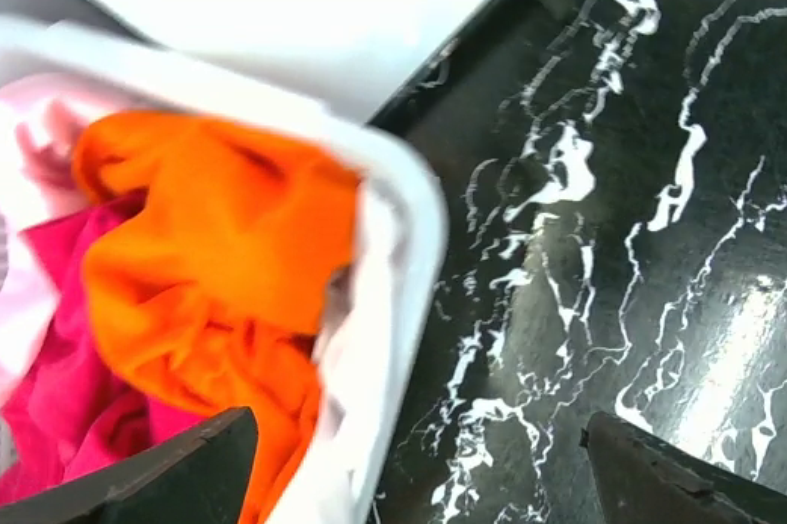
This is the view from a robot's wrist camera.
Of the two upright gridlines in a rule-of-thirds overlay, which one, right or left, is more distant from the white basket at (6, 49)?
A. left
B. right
B
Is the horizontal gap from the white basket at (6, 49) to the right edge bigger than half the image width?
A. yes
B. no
A
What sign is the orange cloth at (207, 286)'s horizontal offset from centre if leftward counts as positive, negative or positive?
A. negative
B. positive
B
